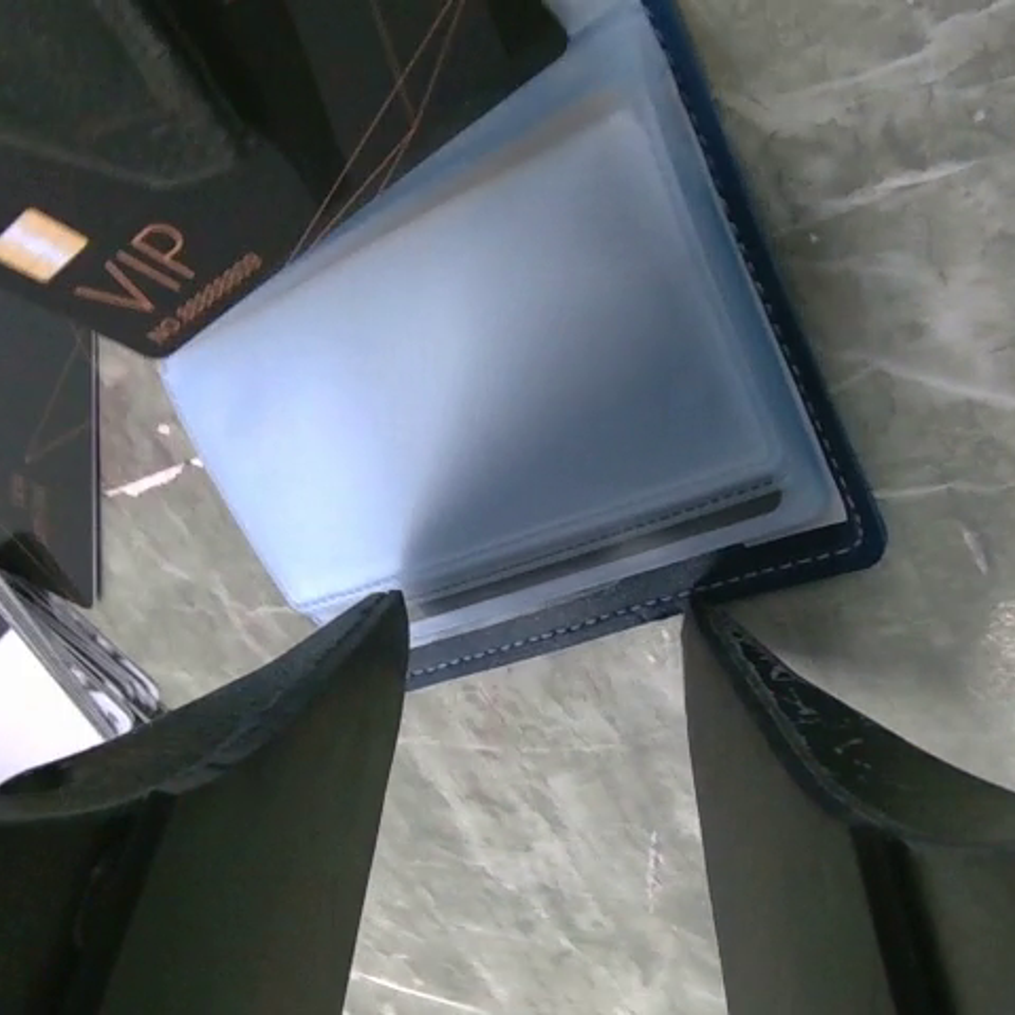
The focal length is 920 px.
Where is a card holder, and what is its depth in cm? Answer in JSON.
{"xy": [506, 411], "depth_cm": 13.7}
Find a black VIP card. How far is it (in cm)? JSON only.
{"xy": [1, 360], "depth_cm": 18.8}
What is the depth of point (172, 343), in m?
0.146
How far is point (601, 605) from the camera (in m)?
0.152
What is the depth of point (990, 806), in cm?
6.9
